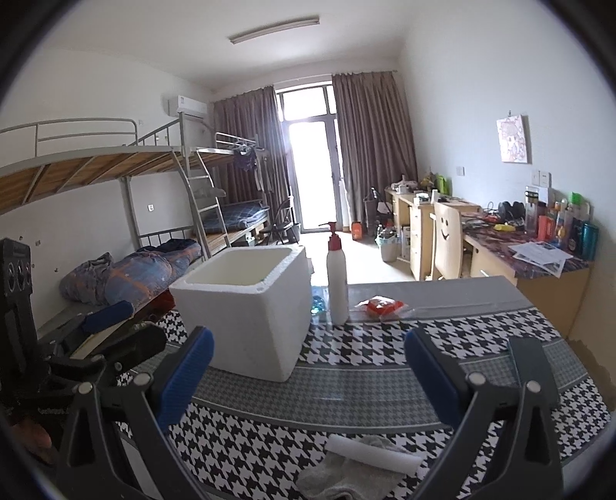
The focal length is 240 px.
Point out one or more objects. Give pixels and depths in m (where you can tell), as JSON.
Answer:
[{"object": "houndstooth table", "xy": [501, 339], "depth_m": 0.302}, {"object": "foam box", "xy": [246, 304], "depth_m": 0.271}, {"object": "red packet", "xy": [381, 306], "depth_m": 0.443}, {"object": "white roll", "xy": [372, 454], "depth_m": 0.176}, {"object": "white cloth", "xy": [339, 475]}, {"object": "pump bottle", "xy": [337, 281], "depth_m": 0.414}]

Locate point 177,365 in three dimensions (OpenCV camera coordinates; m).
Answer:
(-0.050, 0.040, 0.075)

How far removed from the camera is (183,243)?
1842 millimetres

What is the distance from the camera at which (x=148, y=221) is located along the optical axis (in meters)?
2.36

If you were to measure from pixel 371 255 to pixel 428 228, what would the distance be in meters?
1.15

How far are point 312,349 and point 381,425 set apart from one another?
187mm

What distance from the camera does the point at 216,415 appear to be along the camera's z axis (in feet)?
0.86

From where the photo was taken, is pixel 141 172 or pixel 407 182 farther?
pixel 407 182

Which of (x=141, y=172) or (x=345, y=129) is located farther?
(x=345, y=129)

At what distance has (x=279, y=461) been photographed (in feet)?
0.64

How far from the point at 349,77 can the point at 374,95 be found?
52.6 cm

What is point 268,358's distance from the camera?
302mm

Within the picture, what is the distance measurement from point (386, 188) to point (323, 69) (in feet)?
7.48

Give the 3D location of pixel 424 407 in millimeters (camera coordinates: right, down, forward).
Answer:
(150, 189, 236)

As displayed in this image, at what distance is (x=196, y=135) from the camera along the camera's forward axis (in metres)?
3.19

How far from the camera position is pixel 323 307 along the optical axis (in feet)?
1.65

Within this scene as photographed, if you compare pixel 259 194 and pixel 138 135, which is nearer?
pixel 138 135

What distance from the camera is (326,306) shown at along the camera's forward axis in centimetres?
51.1
